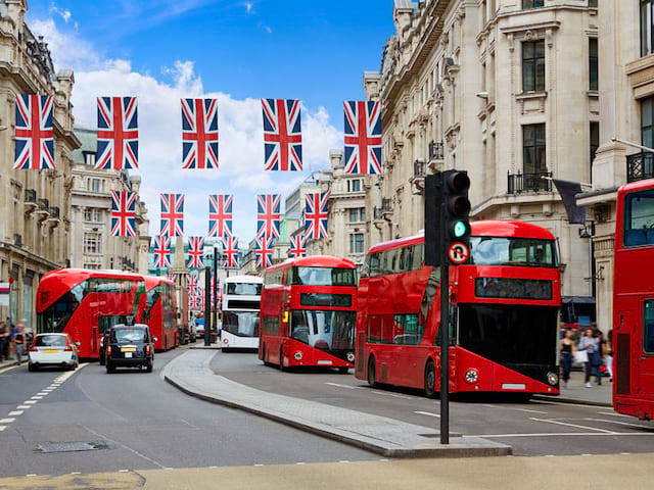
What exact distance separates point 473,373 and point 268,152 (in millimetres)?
13191

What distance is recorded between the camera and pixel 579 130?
4400 centimetres

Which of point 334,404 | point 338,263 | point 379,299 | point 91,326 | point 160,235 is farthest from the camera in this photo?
point 160,235

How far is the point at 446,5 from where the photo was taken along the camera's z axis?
55.9 m

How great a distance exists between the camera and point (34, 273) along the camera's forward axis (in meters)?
77.7

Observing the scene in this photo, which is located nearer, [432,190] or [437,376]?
[432,190]

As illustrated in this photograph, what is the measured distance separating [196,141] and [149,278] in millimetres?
24054

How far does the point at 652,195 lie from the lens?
18.3 meters

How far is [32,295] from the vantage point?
77812mm

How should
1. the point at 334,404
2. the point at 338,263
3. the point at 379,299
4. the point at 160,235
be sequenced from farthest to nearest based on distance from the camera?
the point at 160,235
the point at 338,263
the point at 379,299
the point at 334,404

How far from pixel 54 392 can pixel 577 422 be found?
48.0 ft

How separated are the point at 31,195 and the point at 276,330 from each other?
36356mm

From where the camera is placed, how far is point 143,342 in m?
40.5

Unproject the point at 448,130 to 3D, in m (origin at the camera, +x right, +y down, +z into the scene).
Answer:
(5.98, -5.68, 55.38)

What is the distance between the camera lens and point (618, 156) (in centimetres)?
3347

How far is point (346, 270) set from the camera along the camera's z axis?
4034cm

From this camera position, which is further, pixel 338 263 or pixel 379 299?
pixel 338 263

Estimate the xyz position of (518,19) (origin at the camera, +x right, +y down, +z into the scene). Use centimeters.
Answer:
(771, -907, 4512)

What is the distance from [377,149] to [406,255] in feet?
36.3

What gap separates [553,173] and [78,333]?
840 inches

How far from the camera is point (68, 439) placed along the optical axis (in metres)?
16.3

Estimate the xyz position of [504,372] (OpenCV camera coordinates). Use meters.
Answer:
(4.00, 2.87, 25.30)
